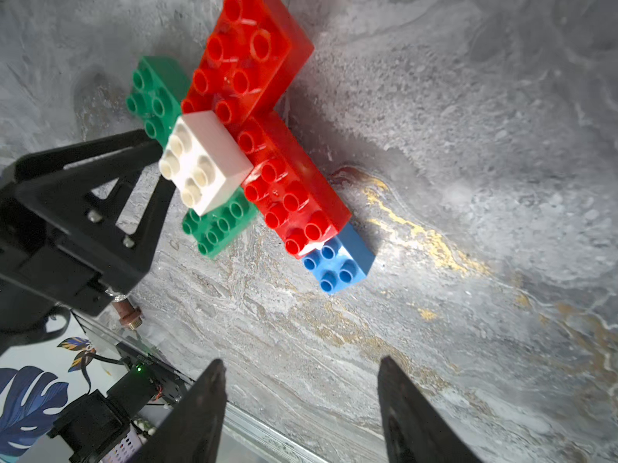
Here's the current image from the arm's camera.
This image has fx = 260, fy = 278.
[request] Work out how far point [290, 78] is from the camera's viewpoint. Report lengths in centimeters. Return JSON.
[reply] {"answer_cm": 12.0}
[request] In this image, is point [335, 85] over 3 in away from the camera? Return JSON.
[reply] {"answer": true}
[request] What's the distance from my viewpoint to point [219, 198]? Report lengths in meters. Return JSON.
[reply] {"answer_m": 0.129}
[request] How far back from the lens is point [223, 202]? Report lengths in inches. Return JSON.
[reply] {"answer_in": 5.4}
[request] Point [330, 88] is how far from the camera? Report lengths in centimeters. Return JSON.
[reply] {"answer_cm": 13.3}
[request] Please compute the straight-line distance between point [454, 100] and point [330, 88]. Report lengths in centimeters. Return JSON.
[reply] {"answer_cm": 5.8}
